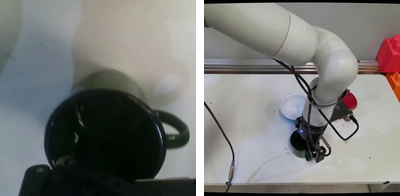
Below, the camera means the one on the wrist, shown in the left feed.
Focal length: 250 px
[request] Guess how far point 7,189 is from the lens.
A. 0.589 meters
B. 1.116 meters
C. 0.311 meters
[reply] C
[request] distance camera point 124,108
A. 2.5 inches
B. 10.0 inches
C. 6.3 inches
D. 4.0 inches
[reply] B
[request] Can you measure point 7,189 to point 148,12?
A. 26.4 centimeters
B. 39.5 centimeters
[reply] A
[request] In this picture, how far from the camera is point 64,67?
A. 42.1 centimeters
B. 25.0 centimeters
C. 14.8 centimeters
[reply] B
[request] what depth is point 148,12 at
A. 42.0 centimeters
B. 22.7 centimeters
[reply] B
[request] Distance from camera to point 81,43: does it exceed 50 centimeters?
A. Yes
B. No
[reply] B
